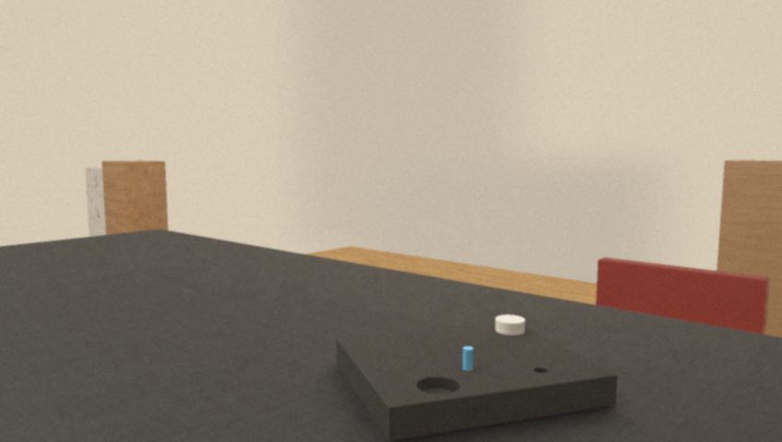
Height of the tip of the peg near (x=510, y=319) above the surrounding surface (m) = 0.01
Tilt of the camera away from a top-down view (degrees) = 83
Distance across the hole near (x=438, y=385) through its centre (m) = 0.03
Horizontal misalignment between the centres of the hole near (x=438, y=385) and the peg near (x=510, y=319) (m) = 0.14
